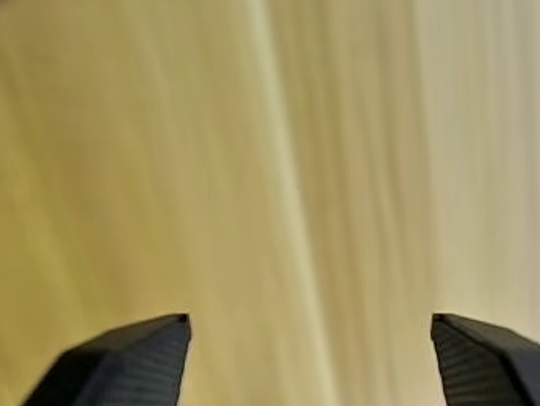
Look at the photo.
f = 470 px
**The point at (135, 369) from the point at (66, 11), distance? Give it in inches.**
About 4.2 inches.

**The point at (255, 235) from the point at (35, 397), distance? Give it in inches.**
About 5.2 inches.

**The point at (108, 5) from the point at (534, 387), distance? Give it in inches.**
About 5.7 inches.

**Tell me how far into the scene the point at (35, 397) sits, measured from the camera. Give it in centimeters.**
About 6.0 centimeters.

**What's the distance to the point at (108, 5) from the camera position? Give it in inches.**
About 5.8 inches.

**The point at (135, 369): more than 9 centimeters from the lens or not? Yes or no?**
No.

